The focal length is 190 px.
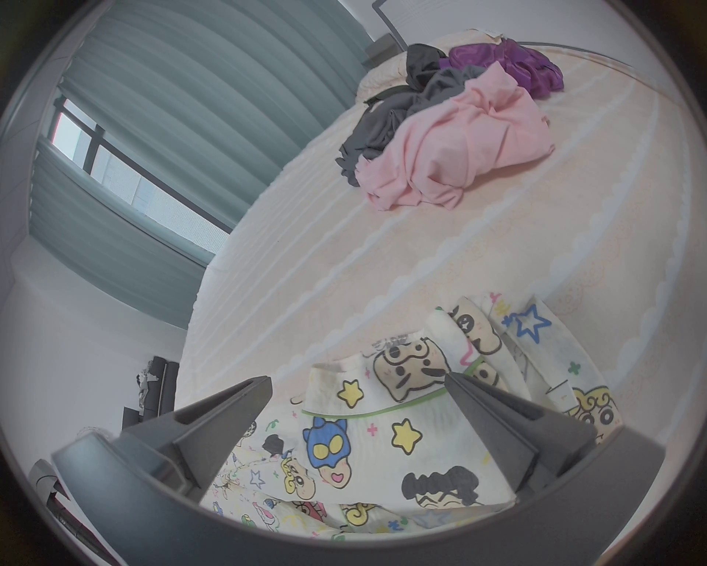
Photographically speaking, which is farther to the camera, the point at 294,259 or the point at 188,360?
the point at 188,360

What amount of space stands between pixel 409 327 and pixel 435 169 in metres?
0.141

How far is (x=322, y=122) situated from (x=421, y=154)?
4.546 ft

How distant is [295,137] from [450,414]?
1.545 metres

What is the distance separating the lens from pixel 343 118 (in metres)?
0.707

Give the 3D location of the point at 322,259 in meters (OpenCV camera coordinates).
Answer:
(-0.043, -0.034, 0.268)

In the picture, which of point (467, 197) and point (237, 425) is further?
point (467, 197)

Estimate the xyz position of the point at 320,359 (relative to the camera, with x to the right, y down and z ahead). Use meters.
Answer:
(-0.032, 0.077, 0.183)

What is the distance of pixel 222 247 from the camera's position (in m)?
1.119

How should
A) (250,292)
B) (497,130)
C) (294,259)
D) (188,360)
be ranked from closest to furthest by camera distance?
(497,130), (294,259), (250,292), (188,360)

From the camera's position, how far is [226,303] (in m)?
0.491

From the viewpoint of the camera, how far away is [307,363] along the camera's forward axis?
0.630 ft

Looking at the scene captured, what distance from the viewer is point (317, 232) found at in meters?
0.312

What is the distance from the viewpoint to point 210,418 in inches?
1.77

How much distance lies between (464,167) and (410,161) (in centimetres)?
5.6

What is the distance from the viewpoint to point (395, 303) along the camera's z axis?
0.166m

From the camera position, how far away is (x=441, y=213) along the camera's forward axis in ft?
0.580

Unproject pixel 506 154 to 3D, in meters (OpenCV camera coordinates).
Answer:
(0.140, -0.116, 0.121)

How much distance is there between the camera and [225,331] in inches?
15.89

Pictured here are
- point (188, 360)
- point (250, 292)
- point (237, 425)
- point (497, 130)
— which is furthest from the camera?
point (188, 360)

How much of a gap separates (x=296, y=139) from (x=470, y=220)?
142.5 cm

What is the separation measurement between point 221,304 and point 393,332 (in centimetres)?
58.3

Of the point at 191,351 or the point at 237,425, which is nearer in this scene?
the point at 237,425
